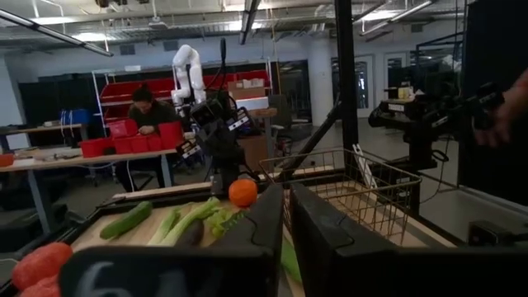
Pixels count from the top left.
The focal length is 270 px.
Required end-effector translation to the dark purple eggplant (meters)? Tell me briefly. -> Roughly 0.152m left, 0.269m down and 0.313m forward.
